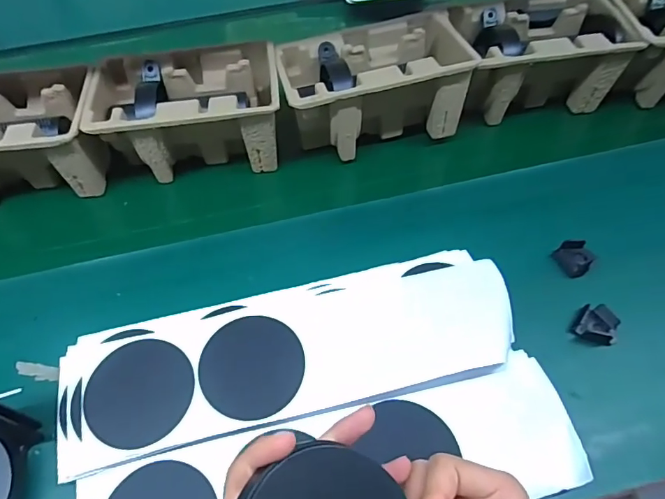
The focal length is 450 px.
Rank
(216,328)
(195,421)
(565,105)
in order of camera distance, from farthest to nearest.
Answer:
(565,105) → (216,328) → (195,421)

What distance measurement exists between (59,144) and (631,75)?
718 millimetres

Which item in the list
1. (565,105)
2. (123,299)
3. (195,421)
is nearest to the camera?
(195,421)

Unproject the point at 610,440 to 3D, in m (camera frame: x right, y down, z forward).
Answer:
(0.237, 0.164, 0.405)

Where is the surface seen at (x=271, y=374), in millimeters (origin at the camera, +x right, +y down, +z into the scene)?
(-56, 113, 402)

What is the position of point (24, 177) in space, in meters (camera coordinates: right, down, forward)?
(-0.404, -0.093, 0.565)

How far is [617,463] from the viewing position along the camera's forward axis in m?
0.391

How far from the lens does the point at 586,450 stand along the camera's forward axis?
39.5 cm

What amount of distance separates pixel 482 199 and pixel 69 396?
20.62 inches

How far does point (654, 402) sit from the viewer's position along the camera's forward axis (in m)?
0.433

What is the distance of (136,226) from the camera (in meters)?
0.579

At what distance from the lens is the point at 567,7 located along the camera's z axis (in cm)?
63.8

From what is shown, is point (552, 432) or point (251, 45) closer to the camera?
point (552, 432)

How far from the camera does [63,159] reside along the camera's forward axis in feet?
1.675

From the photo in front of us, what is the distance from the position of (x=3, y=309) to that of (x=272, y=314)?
0.965 feet

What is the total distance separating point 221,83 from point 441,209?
331 millimetres

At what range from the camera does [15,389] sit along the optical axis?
1.366 ft

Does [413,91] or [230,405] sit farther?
[413,91]

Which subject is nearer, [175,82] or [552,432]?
[552,432]

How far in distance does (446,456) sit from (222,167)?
1.514ft

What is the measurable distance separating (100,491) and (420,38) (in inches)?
23.74

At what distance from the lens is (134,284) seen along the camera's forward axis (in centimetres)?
48.6

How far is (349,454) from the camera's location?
8.73 inches
